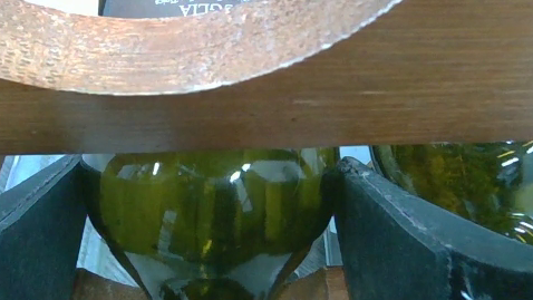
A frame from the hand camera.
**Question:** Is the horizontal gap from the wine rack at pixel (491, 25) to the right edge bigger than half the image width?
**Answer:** no

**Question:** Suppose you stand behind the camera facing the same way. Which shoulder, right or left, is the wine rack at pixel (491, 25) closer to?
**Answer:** right

